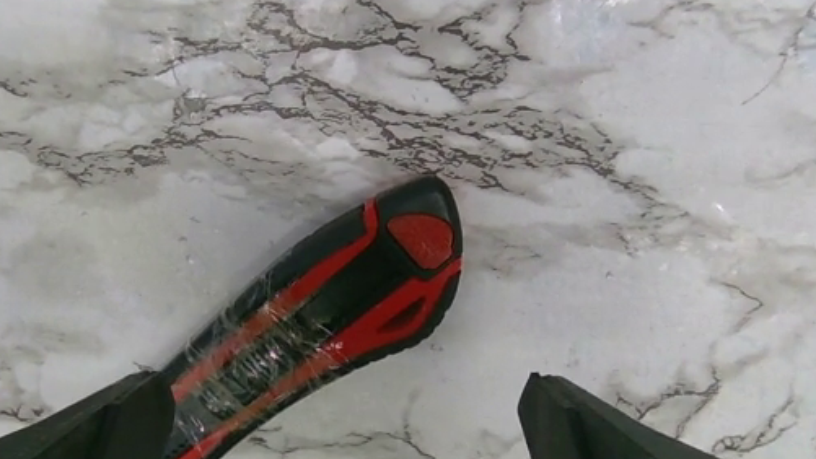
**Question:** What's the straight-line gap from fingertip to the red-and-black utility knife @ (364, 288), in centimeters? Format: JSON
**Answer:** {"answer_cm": 3.0}

